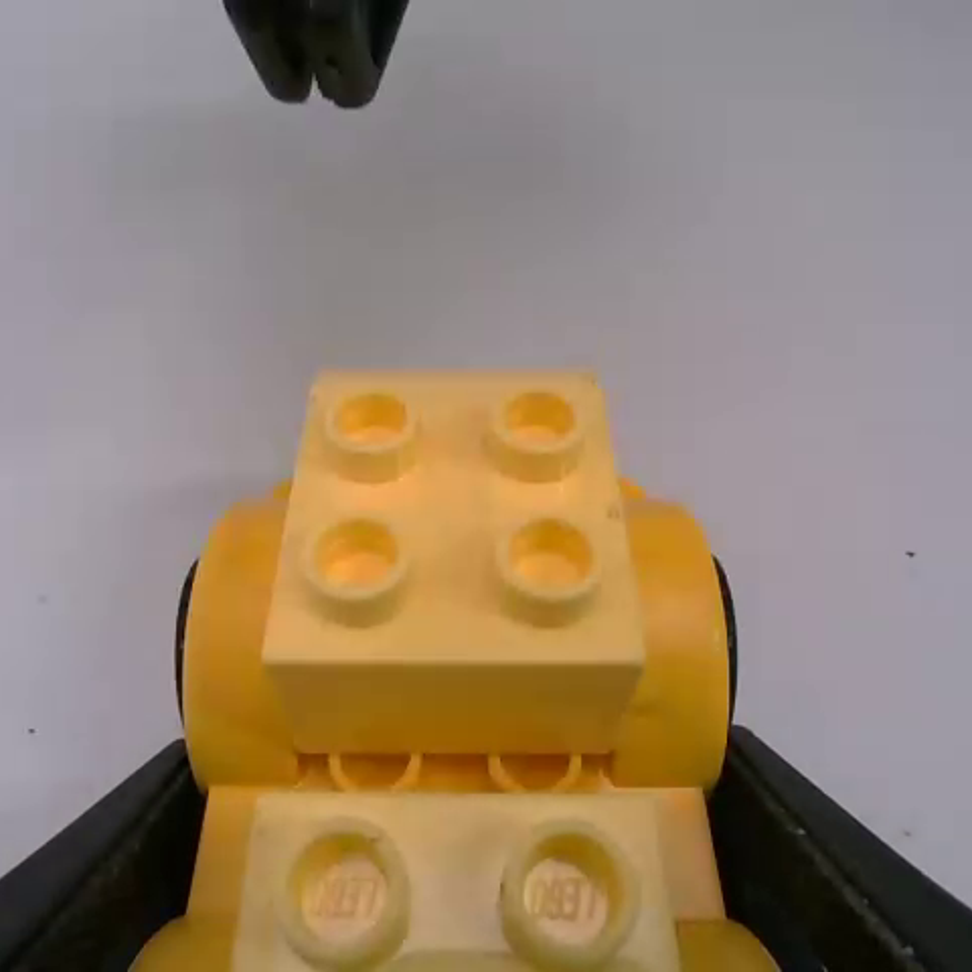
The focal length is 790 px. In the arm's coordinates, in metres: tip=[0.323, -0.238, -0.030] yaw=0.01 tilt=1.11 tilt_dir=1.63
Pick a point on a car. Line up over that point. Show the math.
Car: at (456, 699)
Spot straight below the gripper: (456, 780)
Gap right in the picture ≈ 0.003 m
Gap up in the picture ≈ -0.003 m
Picture right, in the arm's axes = (cos(yaw), sin(yaw)) = (cos(0.01), sin(0.01)) = (1.000, 0.010)
Picture up, in the arm's axes = (-sin(yaw), cos(yaw)) = (-0.010, 1.000)
Move = gap right · picture right + gap up · picture up = 0.003 · (1.000, 0.010) + (-0.003) · (-0.010, 1.000) = (0.003, -0.003) m
Goal = tip + move = (0.323, -0.238) + (0.003, -0.003) = (0.326, -0.241) m
Length of the move = √(0.003² + (-0.003)²) = 0.004 m
Already lined up (within 0.02 m)? 0.004 < 0.02, so yes
